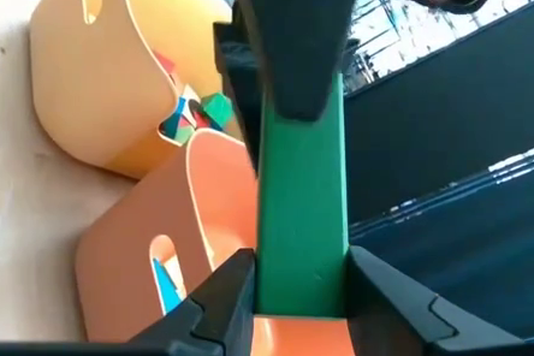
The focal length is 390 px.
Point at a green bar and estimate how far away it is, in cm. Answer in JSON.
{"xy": [301, 197], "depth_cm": 10.7}
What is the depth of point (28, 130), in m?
0.273
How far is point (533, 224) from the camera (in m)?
1.095
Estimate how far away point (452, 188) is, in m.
1.172
